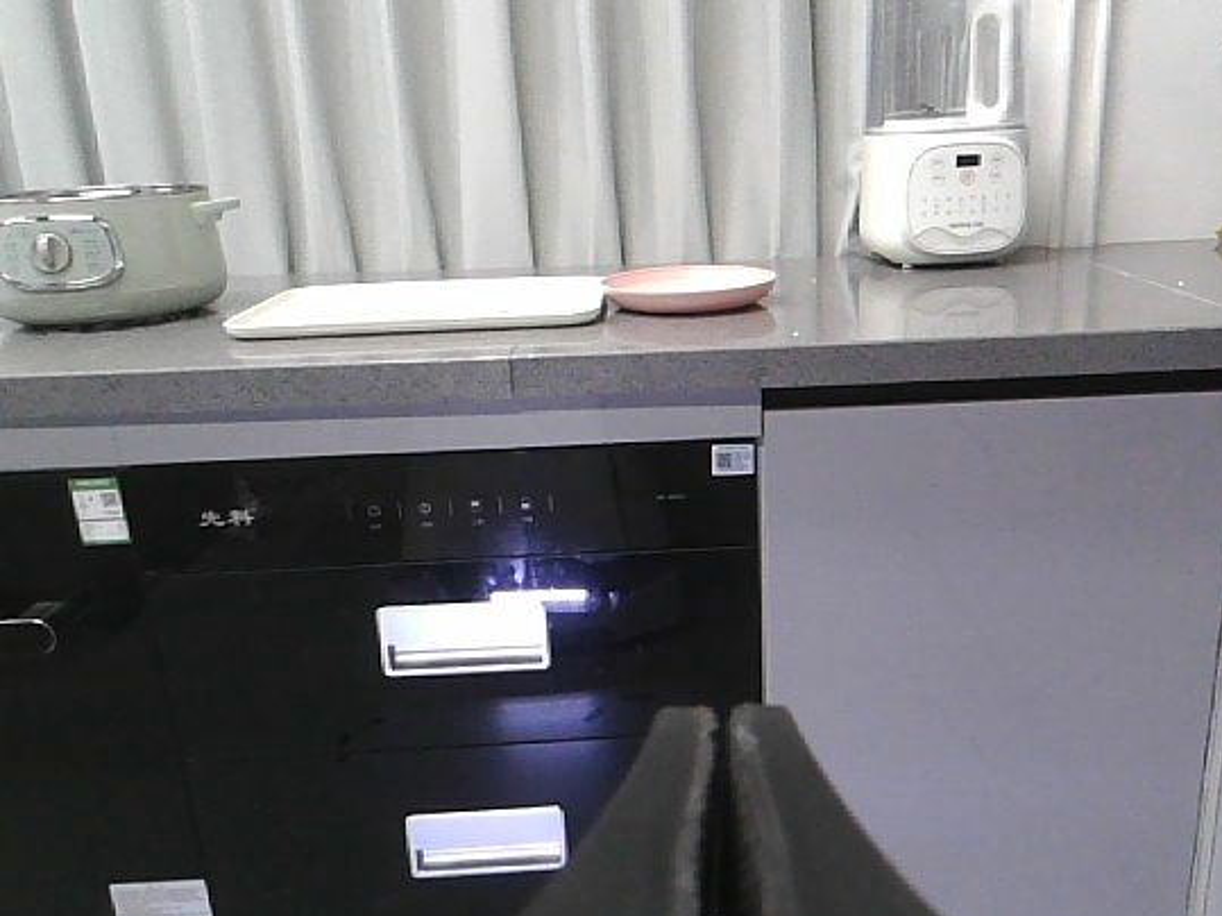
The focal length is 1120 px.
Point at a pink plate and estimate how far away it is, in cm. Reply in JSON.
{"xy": [672, 289], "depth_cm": 120.6}
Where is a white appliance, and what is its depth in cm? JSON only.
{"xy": [944, 148], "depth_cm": 133.0}
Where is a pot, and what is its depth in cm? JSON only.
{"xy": [94, 255], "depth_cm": 116.0}
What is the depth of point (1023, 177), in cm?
140.9
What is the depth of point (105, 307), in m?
1.186
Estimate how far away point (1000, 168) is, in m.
1.367
